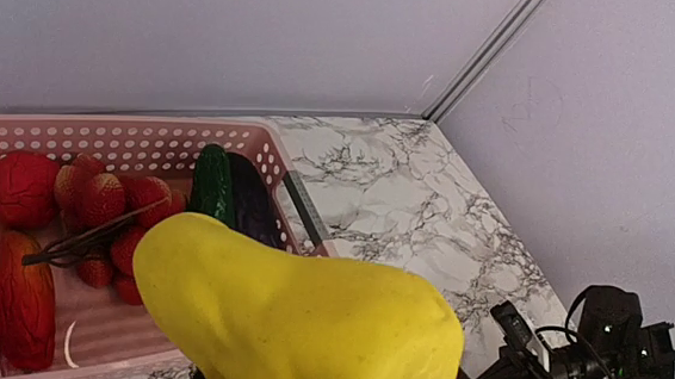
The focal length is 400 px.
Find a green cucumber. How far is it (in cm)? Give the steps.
Pixel: (212, 181)
Edges: (193, 185), (231, 185)
Size in pixels = 231 − 193 = 38 px
Physical size ≈ 3.2 cm
Distance = focal length × physical size ÷ size in pixels = 400 × 3.2 ÷ 38 = 33.7 cm
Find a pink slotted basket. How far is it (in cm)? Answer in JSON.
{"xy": [117, 342], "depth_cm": 27.4}
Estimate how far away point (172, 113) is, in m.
0.482
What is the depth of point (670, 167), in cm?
53.4
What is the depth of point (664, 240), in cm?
54.7
